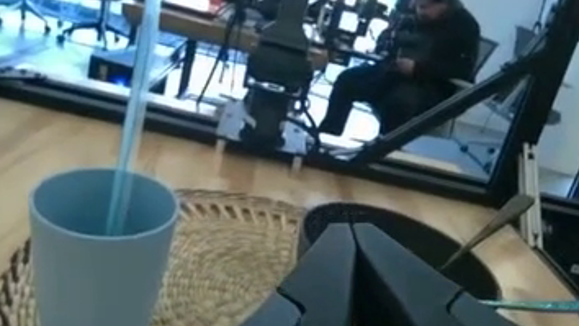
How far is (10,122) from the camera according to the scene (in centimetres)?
64.4

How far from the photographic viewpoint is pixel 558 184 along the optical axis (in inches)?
151.06

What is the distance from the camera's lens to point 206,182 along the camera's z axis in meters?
0.618

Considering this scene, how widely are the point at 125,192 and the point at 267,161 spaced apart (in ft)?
1.344

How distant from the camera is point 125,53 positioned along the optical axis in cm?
279.3

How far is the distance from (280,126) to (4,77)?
0.384 metres

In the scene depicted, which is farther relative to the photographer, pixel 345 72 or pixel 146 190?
pixel 345 72

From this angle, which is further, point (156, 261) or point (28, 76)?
point (28, 76)

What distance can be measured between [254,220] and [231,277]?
0.116 m

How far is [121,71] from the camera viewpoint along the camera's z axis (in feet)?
8.183

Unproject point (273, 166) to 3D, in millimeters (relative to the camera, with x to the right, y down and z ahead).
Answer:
(-21, 5, 722)

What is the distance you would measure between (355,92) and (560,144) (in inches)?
80.74

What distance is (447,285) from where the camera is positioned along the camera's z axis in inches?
3.01

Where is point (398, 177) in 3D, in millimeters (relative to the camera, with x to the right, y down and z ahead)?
(158, 21, 764)

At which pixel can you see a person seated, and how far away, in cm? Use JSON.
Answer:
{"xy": [426, 41], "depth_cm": 245.7}

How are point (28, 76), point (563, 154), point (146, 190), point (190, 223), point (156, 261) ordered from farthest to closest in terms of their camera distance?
1. point (563, 154)
2. point (28, 76)
3. point (190, 223)
4. point (146, 190)
5. point (156, 261)

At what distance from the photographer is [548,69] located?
704 mm

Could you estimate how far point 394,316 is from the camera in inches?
2.87
